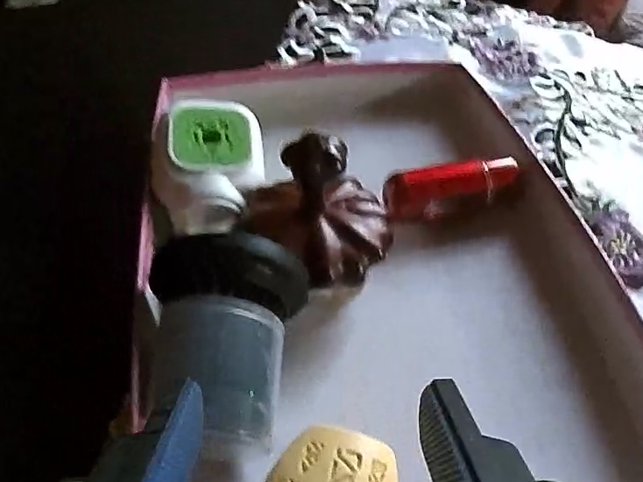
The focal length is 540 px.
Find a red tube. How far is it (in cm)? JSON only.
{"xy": [436, 191], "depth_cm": 24.7}
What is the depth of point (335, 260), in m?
0.199
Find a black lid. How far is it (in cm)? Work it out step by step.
Location: (242, 265)
Edge pixels: (152, 260), (308, 282)
Span in pixels = sqrt((308 - 152)**2 + (282 - 260)**2) = 158 px
True span ~ 5.4 cm
Depth = focal length * true span / span in pixels = 540 * 5.4 / 158 = 18.5 cm
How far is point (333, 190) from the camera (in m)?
0.215
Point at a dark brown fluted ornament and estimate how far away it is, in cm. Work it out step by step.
Location: (320, 215)
Edge pixels: (290, 181), (384, 258)
Span in pixels = sqrt((384 - 290)**2 + (258 - 181)**2) = 122 px
True span ~ 4.8 cm
Depth = focal length * true span / span in pixels = 540 * 4.8 / 122 = 21.2 cm
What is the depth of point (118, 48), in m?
0.393
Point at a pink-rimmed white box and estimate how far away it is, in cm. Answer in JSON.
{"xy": [510, 301], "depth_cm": 22.7}
